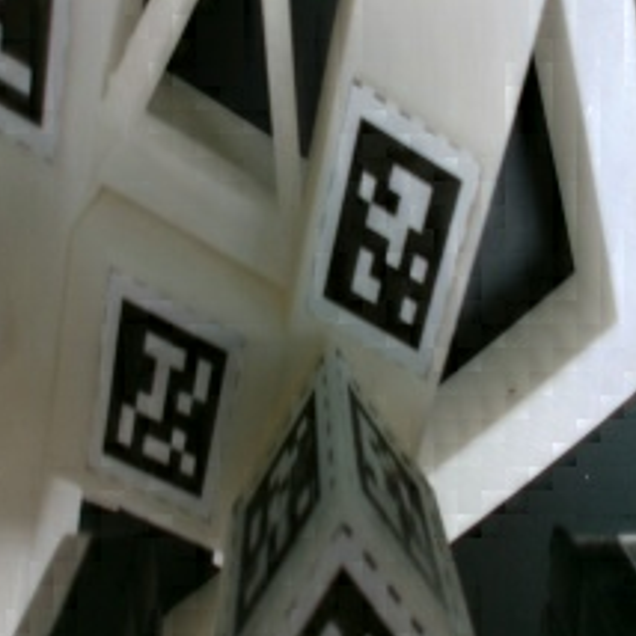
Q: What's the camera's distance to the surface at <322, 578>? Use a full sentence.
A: As far as I can tell, the surface at <322, 578> is 6.3 cm from the camera.
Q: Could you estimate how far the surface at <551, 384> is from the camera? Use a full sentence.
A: The depth at the surface at <551, 384> is 17.4 cm.
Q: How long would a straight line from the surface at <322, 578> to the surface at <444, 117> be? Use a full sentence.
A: The distance separating the surface at <322, 578> and the surface at <444, 117> is roughly 4.8 cm.
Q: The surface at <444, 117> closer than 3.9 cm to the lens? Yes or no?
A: No
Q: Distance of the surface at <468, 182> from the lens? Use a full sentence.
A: Along the camera's viewing axis, the surface at <468, 182> is 8.3 cm out.
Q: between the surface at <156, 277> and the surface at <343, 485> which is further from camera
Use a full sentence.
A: Of the surface at <156, 277> and the surface at <343, 485>, the one with the larger depth is the surface at <156, 277>.
